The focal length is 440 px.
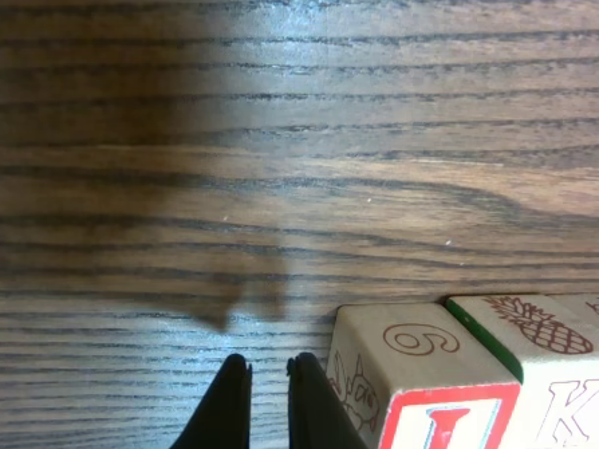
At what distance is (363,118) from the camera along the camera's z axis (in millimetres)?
94

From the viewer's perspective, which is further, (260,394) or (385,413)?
(260,394)

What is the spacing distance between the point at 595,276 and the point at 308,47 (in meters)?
0.106

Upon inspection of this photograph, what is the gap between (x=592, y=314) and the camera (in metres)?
0.120

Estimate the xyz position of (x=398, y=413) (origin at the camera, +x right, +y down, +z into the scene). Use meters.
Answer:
(0.019, 0.037, 0.087)

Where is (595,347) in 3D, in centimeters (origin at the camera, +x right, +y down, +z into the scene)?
(6.6, 2.8, 10.2)

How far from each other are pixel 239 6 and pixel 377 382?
0.078m

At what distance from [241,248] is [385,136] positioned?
4.0 cm

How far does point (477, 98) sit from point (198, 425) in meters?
0.087

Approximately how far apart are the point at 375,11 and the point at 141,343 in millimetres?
89

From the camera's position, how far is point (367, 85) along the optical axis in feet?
0.301

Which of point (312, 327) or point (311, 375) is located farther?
point (312, 327)

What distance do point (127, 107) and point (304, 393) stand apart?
62 millimetres

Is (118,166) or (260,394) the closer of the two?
(118,166)

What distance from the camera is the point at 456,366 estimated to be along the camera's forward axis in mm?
94

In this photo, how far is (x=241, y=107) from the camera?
87 mm

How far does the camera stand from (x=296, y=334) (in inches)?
4.37

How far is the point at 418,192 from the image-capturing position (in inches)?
4.11

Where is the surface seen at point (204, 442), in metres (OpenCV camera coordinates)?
(-0.013, 0.030, 0.059)

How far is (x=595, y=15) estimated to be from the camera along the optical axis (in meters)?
0.099

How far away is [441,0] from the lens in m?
0.089
